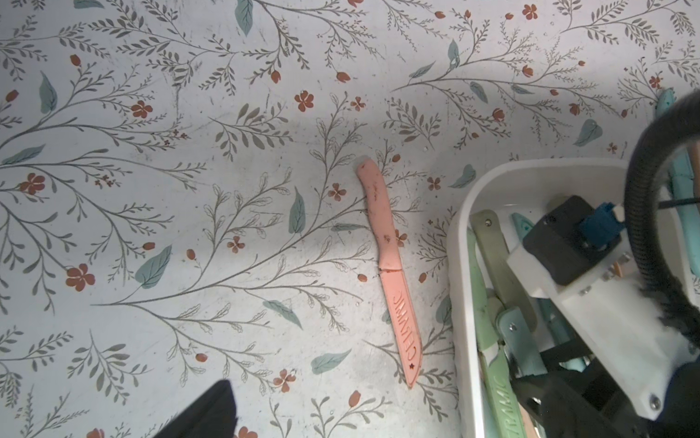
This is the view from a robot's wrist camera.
> What is the distance between the camera and the point at <347, 415>? Answer in a sentence.
It's 23.9 centimeters away.
> Is the gap between the camera and the point at <19, 199> smaller than 52 centimeters? Reply YES or NO.
YES
> From the viewpoint of this shot, is the point at <591, 134> under 60 centimeters away? Reply YES or NO.
YES
> Could you tell me how far apart the point at <19, 199> and the point at <193, 428> really are? Answer in a sentence.
My estimate is 28.1 centimeters.
> I'm checking: the point at <193, 428> further than 5 centimeters from the camera? Reply YES or NO.
YES
> how far between the point at <697, 233> and the point at <591, 134>
Tell me briefly.
Around 12.6 centimeters.
> Distance of the point at <78, 103> from the lens? Tell me briefly.
Depth: 27.2 centimeters.
